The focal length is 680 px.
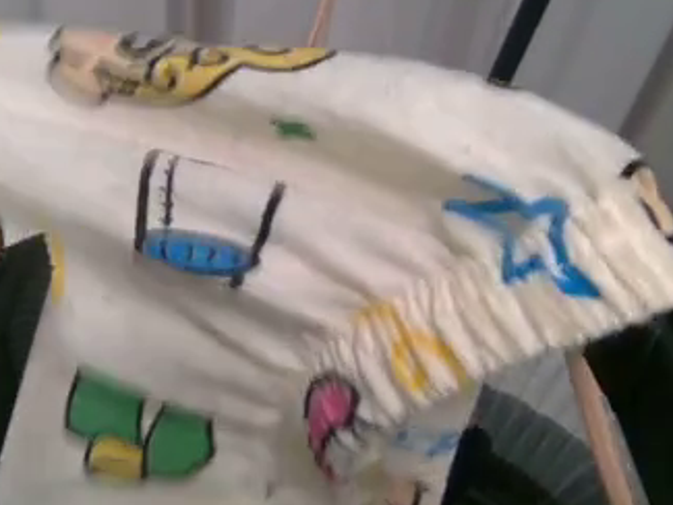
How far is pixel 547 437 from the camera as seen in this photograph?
44.11 inches

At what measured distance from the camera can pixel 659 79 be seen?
1311 mm

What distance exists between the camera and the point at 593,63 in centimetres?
119.7

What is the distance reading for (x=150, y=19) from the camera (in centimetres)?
91.2

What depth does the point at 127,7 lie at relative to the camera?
0.890 meters

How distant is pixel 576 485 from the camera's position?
1086 mm

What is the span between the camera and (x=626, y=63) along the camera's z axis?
122.5 cm

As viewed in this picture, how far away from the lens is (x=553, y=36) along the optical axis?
1127 mm
